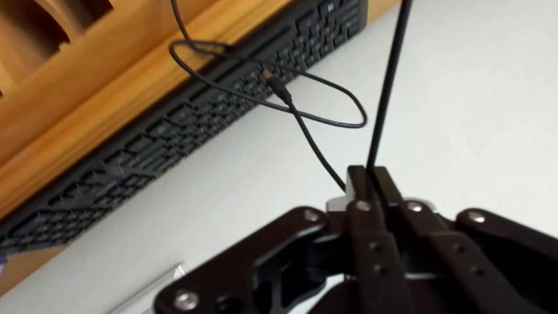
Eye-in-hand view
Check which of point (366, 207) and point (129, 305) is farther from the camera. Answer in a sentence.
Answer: I think point (129, 305).
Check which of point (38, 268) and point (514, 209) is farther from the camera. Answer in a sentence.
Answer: I think point (38, 268).
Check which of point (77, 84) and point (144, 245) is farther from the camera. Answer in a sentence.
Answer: I think point (144, 245).
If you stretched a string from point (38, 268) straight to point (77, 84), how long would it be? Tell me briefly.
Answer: 0.419 m
